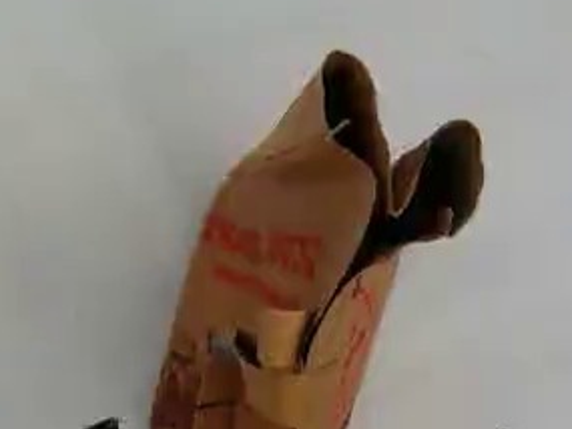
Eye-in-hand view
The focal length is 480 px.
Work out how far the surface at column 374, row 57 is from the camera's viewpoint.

55.9 centimeters

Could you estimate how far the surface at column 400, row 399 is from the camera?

54.5 centimeters

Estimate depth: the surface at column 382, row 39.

56.1 centimeters

